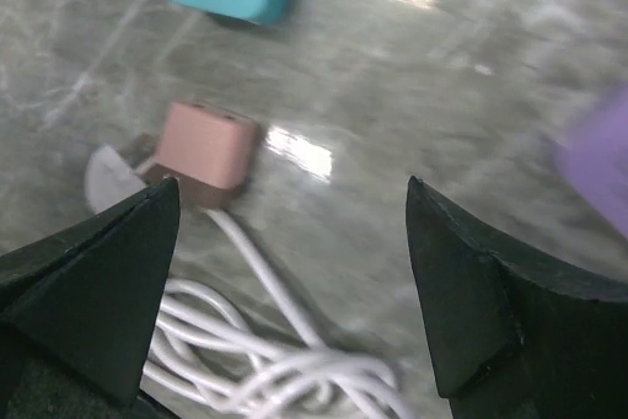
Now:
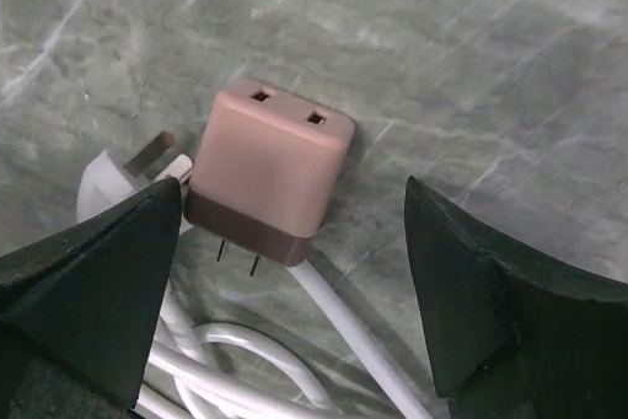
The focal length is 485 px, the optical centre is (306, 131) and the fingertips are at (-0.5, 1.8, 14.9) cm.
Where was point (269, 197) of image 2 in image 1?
[203, 164]
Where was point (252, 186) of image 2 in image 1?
[193, 158]
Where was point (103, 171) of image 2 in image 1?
[107, 154]
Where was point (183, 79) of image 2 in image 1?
[158, 104]
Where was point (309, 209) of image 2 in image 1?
[223, 168]
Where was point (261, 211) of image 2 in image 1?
[197, 173]
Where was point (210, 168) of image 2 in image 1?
[168, 148]
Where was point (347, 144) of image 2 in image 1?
[251, 136]
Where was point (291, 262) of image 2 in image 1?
[214, 206]
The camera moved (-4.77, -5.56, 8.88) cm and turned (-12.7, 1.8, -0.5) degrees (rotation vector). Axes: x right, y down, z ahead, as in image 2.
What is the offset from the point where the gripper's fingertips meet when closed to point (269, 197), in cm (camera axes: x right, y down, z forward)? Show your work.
Same point in image 1: (203, 164)
Lens distortion: small
With the camera's turn undone = (203, 164) rotated by (12.7, -1.8, 0.5) degrees = (186, 55)
Parallax in y = 55 - 197 = -142 px
Pixels from centre = 55 - 131 = -76 px
Depth = (focal length * move down - pixels from centre * move ahead) / parallax = (485 * (-5.56) - (-76) * 8.88) / (-142) = (-2696.6 - (-674.88)) / (-142) = -2021.72 / (-142) = 14.2 cm
Right of the camera = (x - centre x) * depth / focal length = (269 - 306) * 14.2 / 485 = -1.1 cm
Down from the camera = (y - centre y) * depth / focal length = (197 - 131) * 14.2 / 485 = 1.9 cm
Offset = (right, down, depth) - fingertips = (-1.1, 1.9, 14.2) - (-0.5, 1.8, 14.9) = (-0.6, 0.1, -0.7) cm
Between the fingers? yes
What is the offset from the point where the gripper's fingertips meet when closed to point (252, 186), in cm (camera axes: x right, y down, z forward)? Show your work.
Same point in image 1: (193, 158)
Lens distortion: small
With the camera's turn undone = (193, 158) rotated by (12.7, -1.8, 0.5) degrees = (175, 48)
Parallax in y = 48 - 186 = -138 px
Pixels from centre = 48 - 131 = -83 px
Depth = (focal length * move down - pixels from centre * move ahead) / parallax = (485 * (-5.56) - (-83) * 8.88) / (-138) = (-2696.6 - (-737.04)) / (-138) = -1959.56 / (-138) = 14.2 cm
Right of the camera = (x - centre x) * depth / focal length = (252 - 306) * 14.2 / 485 = -1.6 cm
Down from the camera = (y - centre y) * depth / focal length = (186 - 131) * 14.2 / 485 = 1.6 cm
Offset = (right, down, depth) - fingertips = (-1.6, 1.6, 14.2) - (-0.5, 1.8, 14.9) = (-1.1, -0.2, -0.7) cm
Between the fingers? yes
